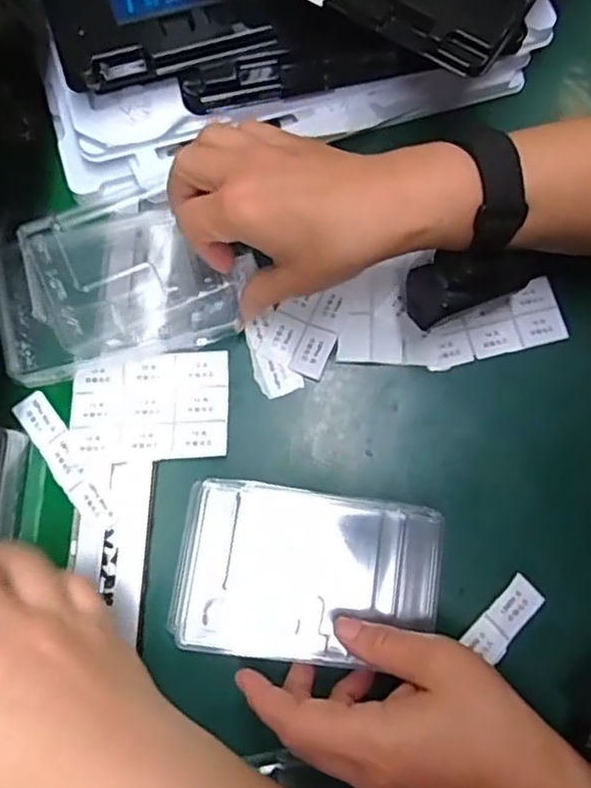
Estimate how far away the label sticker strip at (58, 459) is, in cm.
38.9
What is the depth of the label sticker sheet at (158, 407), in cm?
39.3
